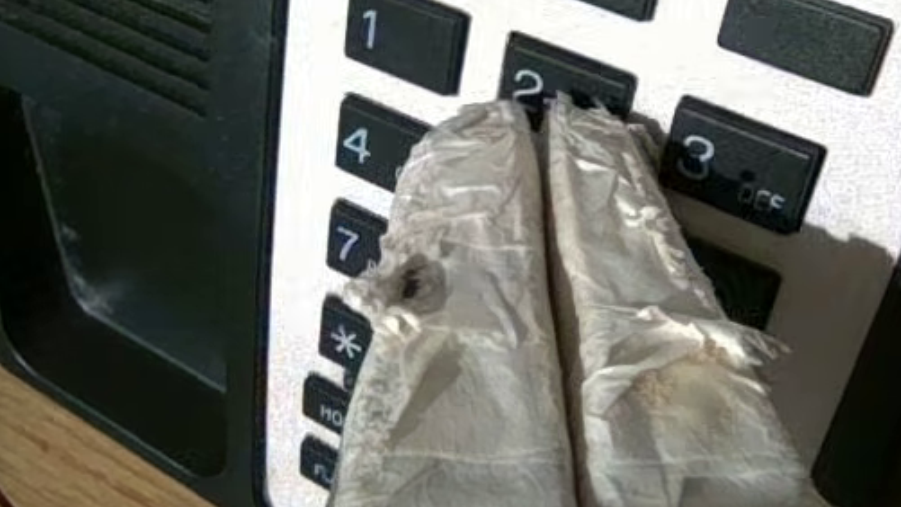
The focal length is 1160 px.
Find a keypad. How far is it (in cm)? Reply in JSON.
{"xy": [743, 166], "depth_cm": 11.4}
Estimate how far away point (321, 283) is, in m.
0.153
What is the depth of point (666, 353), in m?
0.089
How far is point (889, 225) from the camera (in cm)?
11.0
